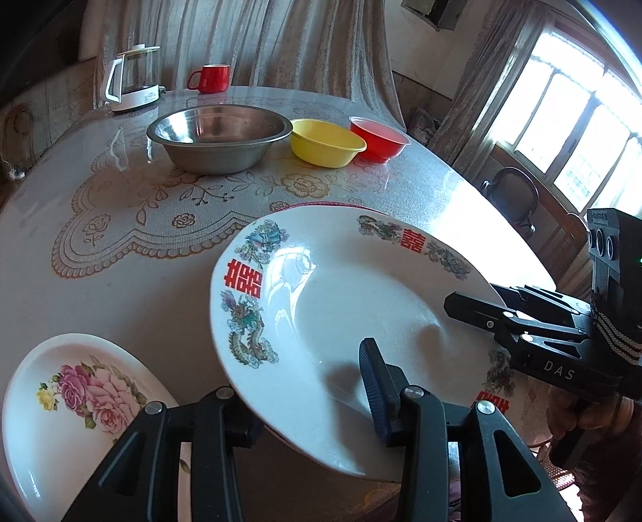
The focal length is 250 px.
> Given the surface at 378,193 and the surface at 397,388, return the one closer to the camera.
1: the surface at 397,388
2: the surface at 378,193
1
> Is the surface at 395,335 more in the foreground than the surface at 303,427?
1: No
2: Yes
1
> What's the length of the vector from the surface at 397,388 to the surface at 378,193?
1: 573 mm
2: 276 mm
2
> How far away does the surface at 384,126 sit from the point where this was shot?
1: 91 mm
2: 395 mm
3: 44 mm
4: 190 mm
2
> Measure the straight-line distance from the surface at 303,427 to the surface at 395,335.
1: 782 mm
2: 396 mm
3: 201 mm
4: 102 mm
4
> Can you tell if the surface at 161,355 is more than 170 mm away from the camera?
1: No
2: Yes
1
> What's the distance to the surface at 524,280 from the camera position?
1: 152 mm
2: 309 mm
2
